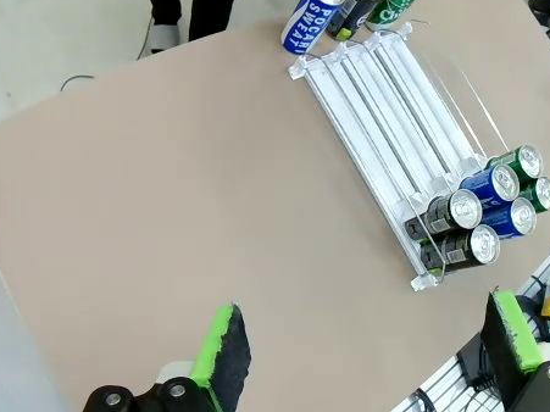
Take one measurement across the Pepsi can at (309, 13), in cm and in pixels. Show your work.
Physical span ≈ 4.9 cm
Opposite edges: (297, 6), (328, 24)
Apparent span = √((328 − 297)² + (24 − 6)²) = 36 px
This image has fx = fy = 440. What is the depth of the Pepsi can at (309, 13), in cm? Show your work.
Depth = focal length × physical span / apparent span = 440 × 4.9 / 36 = 59.9 cm
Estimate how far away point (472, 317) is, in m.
0.66
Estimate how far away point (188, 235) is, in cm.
52.3
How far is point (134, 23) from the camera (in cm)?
147.2
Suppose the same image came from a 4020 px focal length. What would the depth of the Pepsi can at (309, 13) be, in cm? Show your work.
Depth = focal length × physical span / apparent span = 4020 × 4.9 / 36 = 547.2 cm
